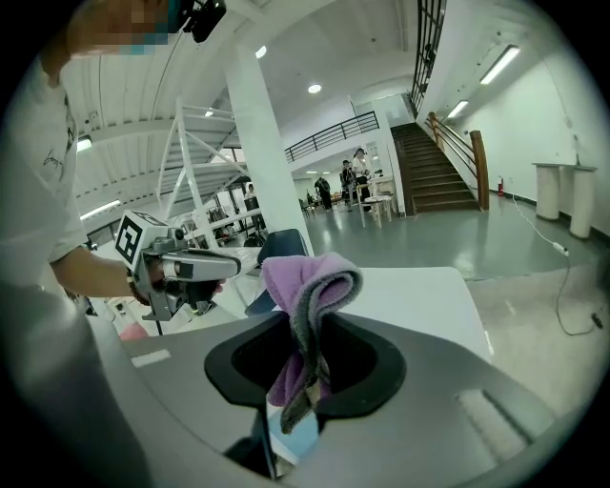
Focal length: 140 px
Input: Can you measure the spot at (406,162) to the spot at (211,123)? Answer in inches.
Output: Best guess: 104.2 in.
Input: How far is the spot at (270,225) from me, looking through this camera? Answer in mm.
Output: The depth is 1133 mm.
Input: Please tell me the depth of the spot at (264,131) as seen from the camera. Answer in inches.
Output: I'd estimate 36.8 in.
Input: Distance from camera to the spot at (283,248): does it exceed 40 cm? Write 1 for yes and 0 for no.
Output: 1
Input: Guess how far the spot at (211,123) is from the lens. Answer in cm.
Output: Its depth is about 86.9 cm.
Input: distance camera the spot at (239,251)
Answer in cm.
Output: The camera is 169.7 cm from the spot at (239,251).
